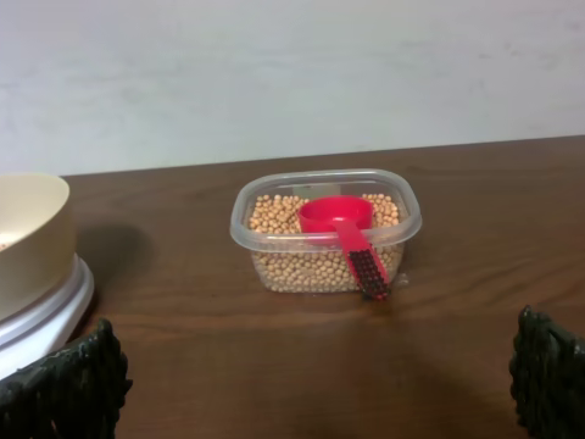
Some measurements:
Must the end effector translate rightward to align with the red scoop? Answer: yes
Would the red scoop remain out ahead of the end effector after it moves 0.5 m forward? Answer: no
